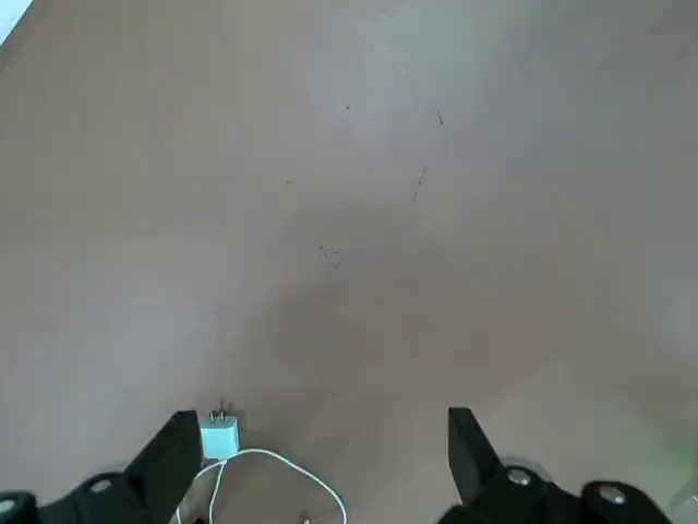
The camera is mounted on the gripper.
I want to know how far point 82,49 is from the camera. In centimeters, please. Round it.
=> About 44 centimeters.
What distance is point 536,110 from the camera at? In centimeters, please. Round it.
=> About 45 centimeters.
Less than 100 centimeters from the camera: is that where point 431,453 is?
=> Yes.
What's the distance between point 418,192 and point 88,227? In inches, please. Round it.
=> About 15 inches.
